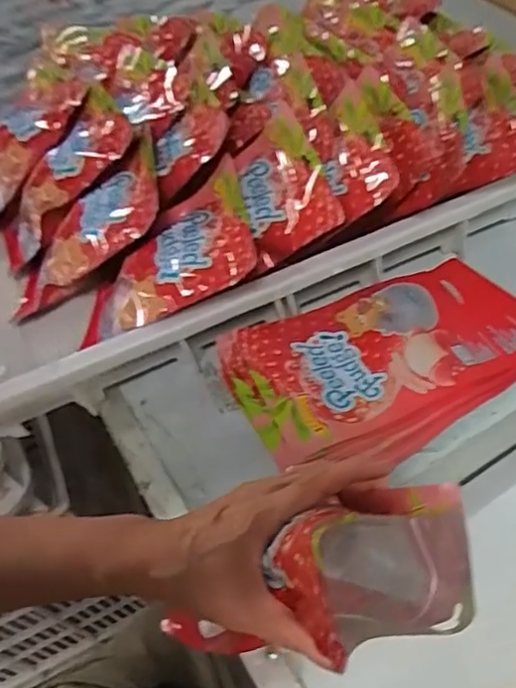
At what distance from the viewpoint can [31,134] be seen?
2.589ft

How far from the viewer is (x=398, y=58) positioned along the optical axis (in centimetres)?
68.4

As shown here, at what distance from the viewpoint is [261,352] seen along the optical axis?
1.767ft

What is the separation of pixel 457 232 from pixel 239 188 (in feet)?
0.739

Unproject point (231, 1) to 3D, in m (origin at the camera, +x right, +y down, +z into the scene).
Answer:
(-0.015, -0.617, 1.278)

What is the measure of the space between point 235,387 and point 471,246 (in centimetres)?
33.1

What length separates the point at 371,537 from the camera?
0.348 meters

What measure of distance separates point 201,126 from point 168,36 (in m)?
0.254

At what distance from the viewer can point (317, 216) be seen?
1.710 feet

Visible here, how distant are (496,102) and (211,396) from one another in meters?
0.410

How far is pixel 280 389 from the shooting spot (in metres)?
0.506

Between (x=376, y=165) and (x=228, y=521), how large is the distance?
0.356 m

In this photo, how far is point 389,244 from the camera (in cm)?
55.6

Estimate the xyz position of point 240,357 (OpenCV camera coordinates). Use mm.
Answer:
(-8, 20, 534)

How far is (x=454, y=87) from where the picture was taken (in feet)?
1.821

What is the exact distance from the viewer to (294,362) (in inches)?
20.62

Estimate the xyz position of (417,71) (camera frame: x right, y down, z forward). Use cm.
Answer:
(18.1, -27.7, 65.2)
